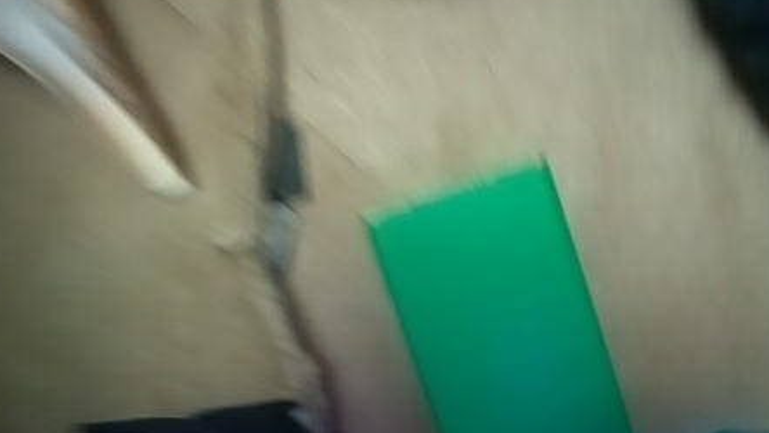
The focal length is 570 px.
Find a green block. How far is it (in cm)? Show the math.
Pixel: (480, 258)
Edges: (427, 394), (603, 338)
Span in the image = √((603 − 427)² + (394 − 338)²) = 185 px
True span ≈ 2.9 cm
Depth = focal length × true span ÷ span in the image = 570 × 2.9 ÷ 185 = 8.9 cm
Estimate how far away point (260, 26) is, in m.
0.094
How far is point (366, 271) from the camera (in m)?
0.101
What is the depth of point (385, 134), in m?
0.098
